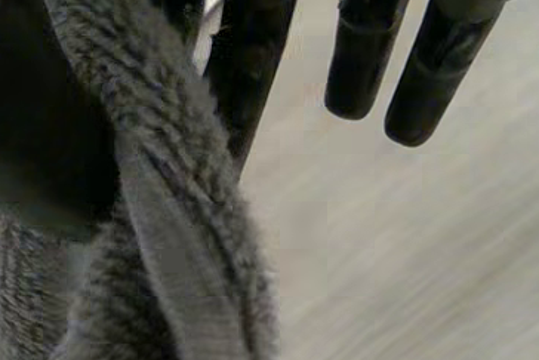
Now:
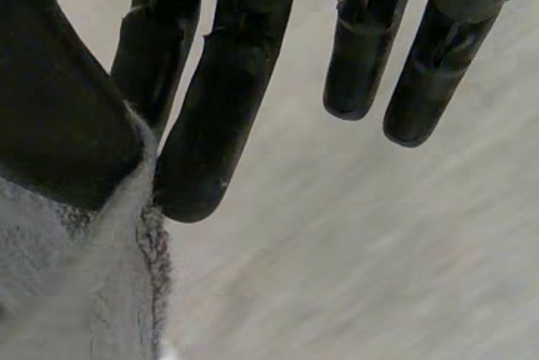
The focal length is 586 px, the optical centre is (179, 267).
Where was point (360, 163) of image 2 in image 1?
[442, 316]
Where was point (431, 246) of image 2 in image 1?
out of view
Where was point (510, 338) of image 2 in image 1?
out of view
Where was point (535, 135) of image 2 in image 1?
out of view
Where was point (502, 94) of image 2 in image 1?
out of view
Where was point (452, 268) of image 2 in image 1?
out of view
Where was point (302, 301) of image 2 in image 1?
out of view
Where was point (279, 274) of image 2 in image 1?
out of view
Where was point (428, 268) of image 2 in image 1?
out of view
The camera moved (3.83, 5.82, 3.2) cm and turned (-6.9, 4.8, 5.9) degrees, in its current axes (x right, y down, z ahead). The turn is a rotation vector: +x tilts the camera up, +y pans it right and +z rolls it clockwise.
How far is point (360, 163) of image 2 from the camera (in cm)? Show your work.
Same point in image 1: (442, 316)
Lens distortion: small
Corrected for the turn = (442, 316) rotated by (6.9, -4.8, -5.9) degrees = (385, 221)
Shift in y = 221 - 163 = 58 px
Pixels from centre = 221 - 267 = -46 px
Depth = (focal length * move down - pixels from centre * move ahead) / shift = (586 * 5.82 - (-46) * 3.2) / 58 = (3410.52 - (-147.2)) / 58 = 3557.72 / 58 = 61.3 cm
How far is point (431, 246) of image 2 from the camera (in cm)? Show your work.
Same point in image 1: out of view, so can't triangulate
Estimated depth ≈ 55.8 cm
